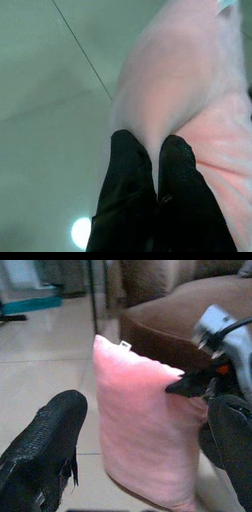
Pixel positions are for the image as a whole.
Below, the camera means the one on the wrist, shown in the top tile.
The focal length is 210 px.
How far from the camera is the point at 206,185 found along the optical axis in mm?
65

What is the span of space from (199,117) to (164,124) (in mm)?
35

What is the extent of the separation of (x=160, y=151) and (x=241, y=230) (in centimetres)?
6.4

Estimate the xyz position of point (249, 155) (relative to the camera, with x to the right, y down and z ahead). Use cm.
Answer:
(7.1, 1.7, 12.1)

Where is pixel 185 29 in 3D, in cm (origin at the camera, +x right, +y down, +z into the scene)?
(3.9, -6.3, 13.7)

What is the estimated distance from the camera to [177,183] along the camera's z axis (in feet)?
0.206

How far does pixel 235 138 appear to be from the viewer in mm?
121

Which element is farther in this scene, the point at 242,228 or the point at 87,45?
the point at 87,45

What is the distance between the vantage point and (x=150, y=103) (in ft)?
0.306

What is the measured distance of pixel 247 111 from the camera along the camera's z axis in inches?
5.13

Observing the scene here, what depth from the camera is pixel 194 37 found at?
0.133m

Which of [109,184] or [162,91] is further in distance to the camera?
[162,91]

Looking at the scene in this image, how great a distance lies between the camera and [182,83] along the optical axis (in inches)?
4.18

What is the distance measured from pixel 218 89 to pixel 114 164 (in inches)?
3.30

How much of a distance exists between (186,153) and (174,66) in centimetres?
5.5

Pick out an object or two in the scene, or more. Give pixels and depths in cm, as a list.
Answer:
- pillow (195, 99): 11.0 cm

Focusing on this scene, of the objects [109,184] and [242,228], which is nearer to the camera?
[109,184]

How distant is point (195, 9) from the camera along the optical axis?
0.156 metres
